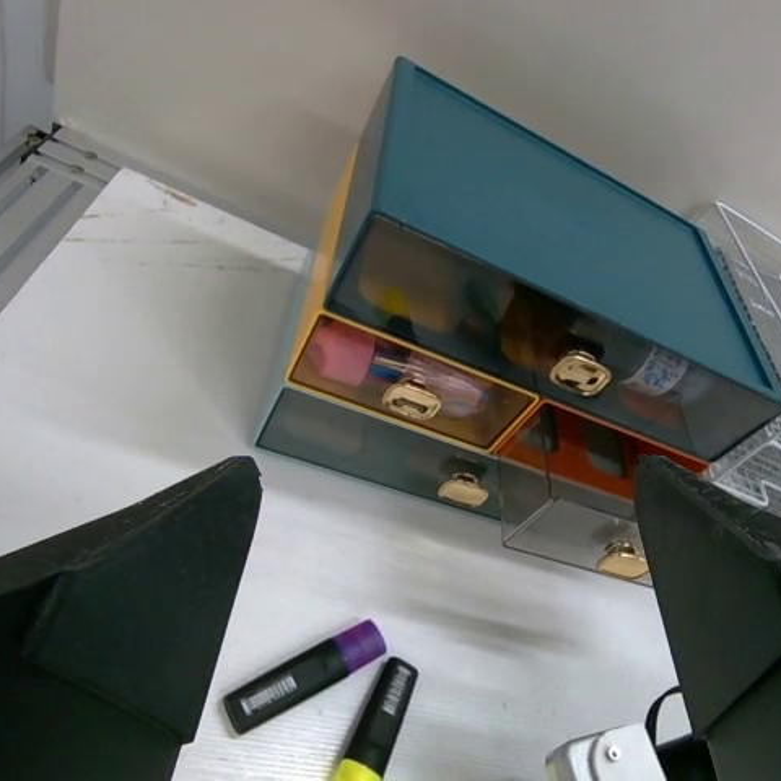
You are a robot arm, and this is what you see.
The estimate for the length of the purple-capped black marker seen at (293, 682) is 10.5 cm.
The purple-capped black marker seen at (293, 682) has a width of 2.5 cm.
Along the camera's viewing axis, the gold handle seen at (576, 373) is 41.1 cm out.
